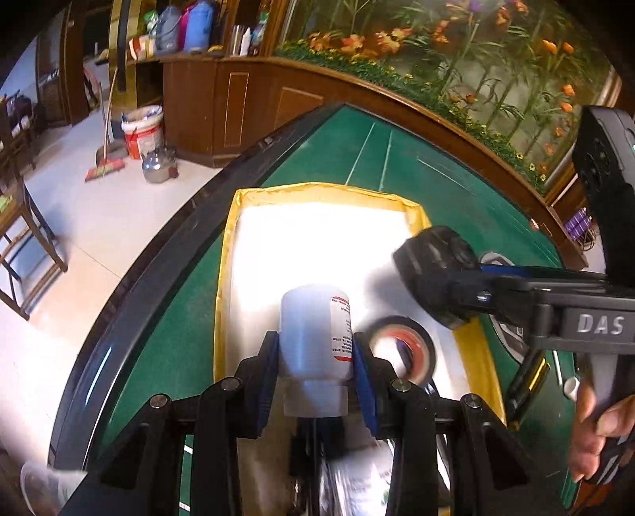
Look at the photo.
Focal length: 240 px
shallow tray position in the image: 226,254
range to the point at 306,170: 0.288 m.
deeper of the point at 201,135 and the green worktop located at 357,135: The point at 201,135.
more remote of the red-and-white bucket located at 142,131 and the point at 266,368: The red-and-white bucket located at 142,131.
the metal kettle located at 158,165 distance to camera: 1.118 m.
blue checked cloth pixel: Not in frame.
